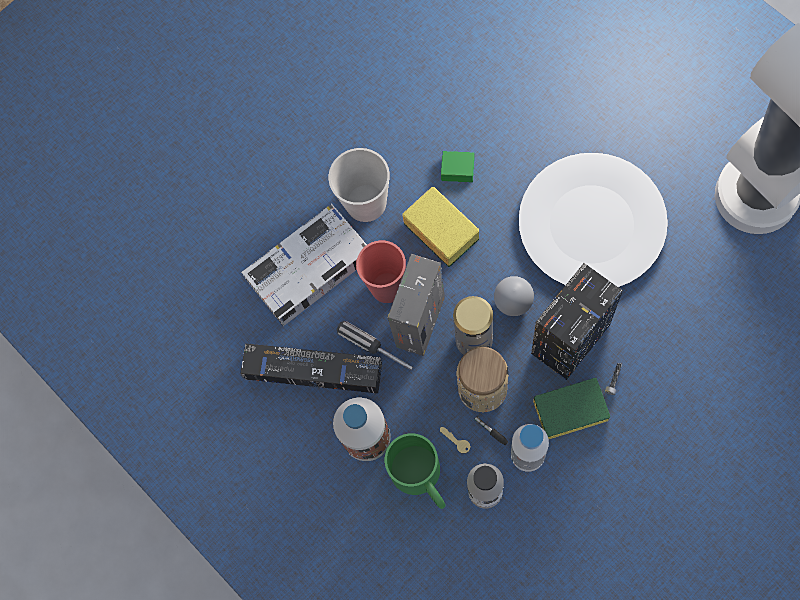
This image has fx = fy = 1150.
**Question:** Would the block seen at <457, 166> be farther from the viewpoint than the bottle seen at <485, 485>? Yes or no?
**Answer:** Yes

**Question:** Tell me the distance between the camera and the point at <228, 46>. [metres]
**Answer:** 1.81

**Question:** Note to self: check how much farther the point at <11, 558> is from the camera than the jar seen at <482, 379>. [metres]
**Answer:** 0.71

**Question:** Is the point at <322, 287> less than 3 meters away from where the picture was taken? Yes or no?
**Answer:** Yes

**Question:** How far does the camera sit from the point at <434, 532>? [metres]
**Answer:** 1.57

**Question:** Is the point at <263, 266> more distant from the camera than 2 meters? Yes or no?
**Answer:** No

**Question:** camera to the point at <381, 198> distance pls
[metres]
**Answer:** 1.63

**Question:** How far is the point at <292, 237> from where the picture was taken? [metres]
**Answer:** 1.67

